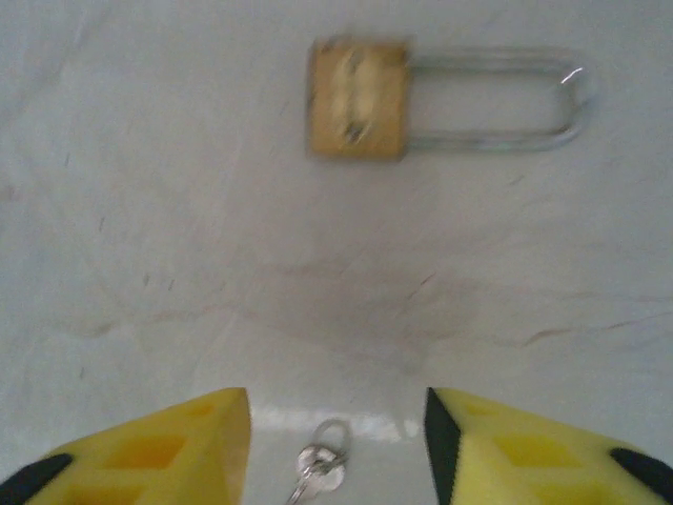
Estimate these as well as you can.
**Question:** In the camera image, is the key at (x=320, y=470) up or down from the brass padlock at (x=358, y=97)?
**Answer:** down

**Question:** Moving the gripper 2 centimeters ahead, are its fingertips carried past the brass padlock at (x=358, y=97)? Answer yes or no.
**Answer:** no

